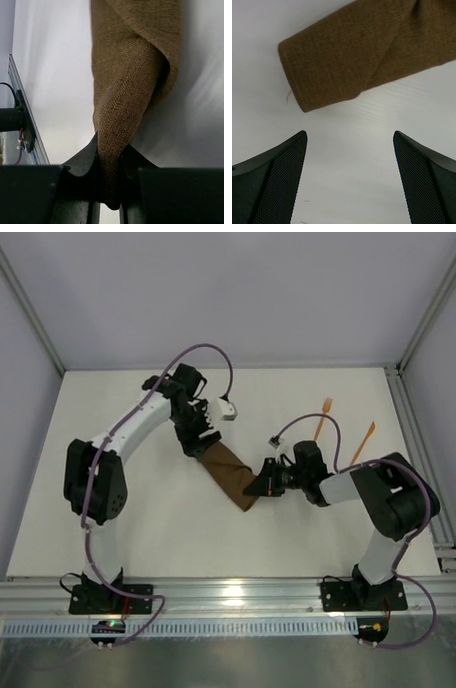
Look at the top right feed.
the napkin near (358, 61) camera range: 18.6 cm
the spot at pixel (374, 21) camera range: 17.2 cm
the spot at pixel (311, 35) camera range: 18.4 cm
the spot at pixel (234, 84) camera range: 23.5 cm
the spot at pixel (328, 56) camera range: 18.7 cm
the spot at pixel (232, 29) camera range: 20.7 cm
